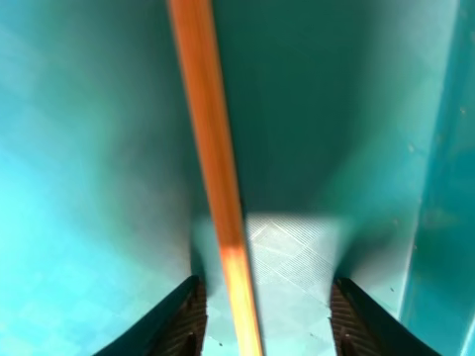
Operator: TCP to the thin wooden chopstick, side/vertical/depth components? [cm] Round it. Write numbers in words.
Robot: left: one centimetre, up: seven centimetres, back: zero centimetres
